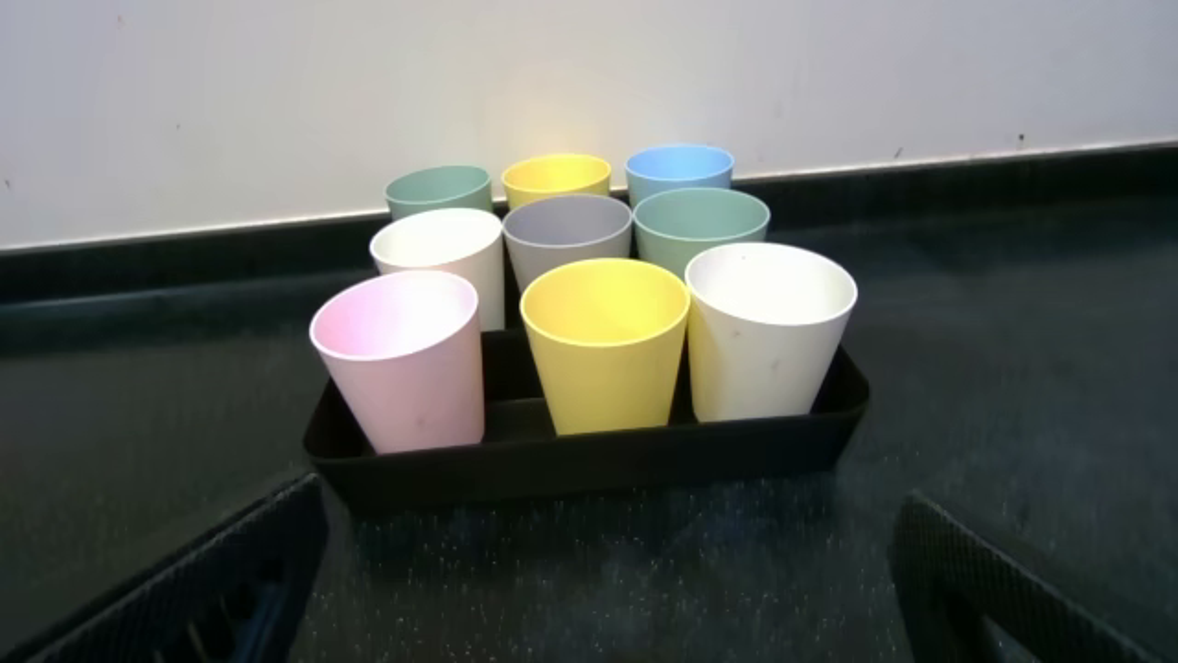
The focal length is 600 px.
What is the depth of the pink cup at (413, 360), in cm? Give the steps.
Physical span: about 7.4 cm
Endpoints: (323, 360), (481, 360)
Apparent span = 481 - 323 = 158 px
Distance from the camera = focal length * physical span / apparent span = 600 * 7.4 / 158 = 28.1 cm
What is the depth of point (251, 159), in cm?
53.9
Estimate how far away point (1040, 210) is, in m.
0.575
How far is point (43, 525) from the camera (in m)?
0.321
